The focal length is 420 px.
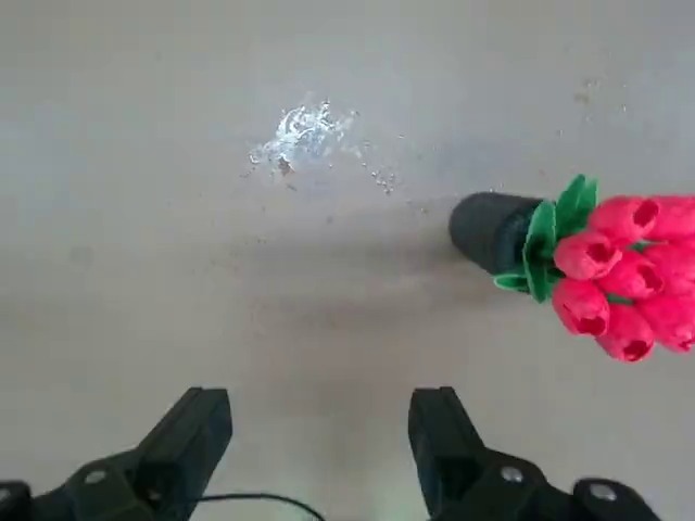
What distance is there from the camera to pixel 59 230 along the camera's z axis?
22.86 inches

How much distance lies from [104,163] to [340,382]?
1.487ft

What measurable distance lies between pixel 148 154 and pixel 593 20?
1.987ft

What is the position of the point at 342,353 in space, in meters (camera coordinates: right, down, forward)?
(-0.012, 0.132, 0.627)

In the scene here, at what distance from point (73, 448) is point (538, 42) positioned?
2.945ft

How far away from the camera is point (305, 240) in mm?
589

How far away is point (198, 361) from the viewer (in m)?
0.626

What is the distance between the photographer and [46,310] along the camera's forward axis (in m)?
0.605

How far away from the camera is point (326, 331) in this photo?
2.030 feet

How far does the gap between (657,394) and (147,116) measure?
0.852m

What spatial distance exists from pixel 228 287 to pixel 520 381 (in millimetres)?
461

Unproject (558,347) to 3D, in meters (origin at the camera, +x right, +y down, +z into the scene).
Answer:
(0.314, 0.125, 0.630)

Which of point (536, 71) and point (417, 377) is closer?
point (536, 71)

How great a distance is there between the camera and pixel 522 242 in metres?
0.398

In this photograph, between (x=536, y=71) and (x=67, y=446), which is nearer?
(x=536, y=71)

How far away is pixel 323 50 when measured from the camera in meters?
0.536

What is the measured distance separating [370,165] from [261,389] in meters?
0.369

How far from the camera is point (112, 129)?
553 millimetres

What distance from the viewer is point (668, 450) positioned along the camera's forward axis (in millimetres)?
670

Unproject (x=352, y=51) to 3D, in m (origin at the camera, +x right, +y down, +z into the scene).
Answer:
(0.002, -0.274, 0.537)

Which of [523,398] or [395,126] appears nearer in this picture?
[395,126]
